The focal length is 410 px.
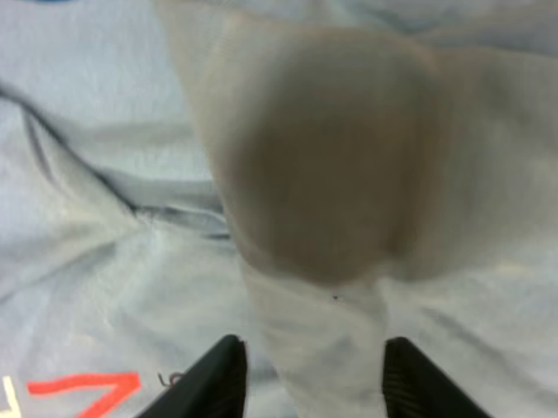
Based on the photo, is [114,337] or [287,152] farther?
[114,337]

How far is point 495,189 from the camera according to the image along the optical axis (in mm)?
136

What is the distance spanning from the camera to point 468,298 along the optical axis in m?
0.148

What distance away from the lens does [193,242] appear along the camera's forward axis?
16.1 cm

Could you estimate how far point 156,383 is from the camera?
0.191 m

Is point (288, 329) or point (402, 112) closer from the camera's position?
point (402, 112)

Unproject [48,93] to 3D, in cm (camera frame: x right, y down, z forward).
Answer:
(-8.4, -4.3, 15.7)

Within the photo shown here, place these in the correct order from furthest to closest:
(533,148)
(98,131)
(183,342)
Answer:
(183,342) → (98,131) → (533,148)

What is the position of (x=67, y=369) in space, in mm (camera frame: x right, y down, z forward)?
(-97, 74, 198)

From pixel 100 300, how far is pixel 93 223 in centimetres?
3.9

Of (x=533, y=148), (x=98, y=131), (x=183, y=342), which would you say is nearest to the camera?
(x=533, y=148)

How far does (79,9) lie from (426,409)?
0.160 meters

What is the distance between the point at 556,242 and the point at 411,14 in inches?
3.63

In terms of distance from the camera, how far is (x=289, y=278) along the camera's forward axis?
16.0 centimetres

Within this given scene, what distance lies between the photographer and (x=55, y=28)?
0.488ft

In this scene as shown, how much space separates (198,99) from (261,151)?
0.029m

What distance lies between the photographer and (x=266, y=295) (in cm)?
16.4

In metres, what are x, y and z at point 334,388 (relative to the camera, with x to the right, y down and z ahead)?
(0.023, 0.074, 0.168)

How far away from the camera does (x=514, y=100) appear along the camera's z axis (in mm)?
130

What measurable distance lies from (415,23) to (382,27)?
0.035ft

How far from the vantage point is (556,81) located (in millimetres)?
125

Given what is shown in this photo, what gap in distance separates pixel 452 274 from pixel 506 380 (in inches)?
1.97

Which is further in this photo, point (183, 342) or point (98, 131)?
point (183, 342)
